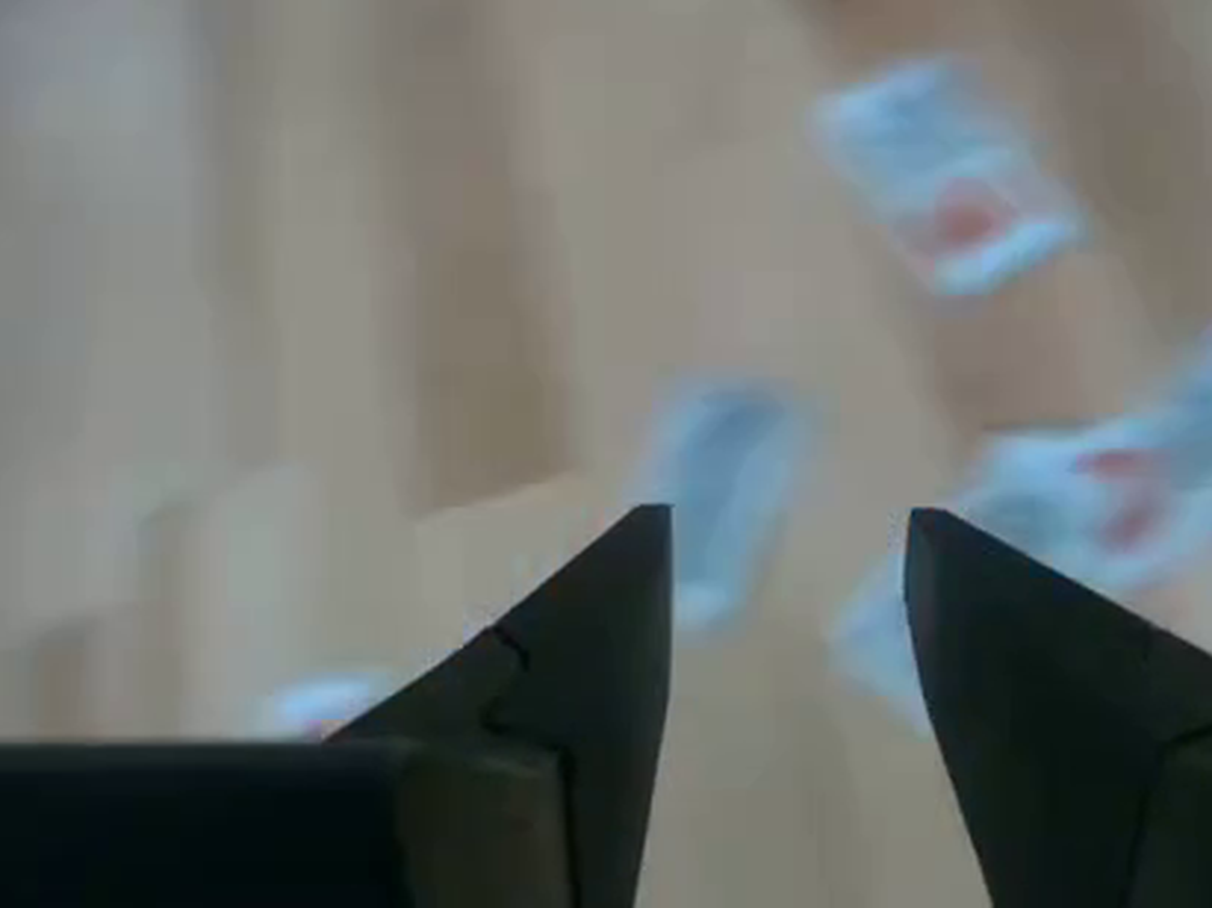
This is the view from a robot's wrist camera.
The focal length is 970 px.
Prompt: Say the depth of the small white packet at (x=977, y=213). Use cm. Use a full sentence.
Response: The depth at the small white packet at (x=977, y=213) is 22.7 cm.

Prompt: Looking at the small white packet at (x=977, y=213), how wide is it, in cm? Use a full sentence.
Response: The real width of the small white packet at (x=977, y=213) is roughly 3.9 cm.

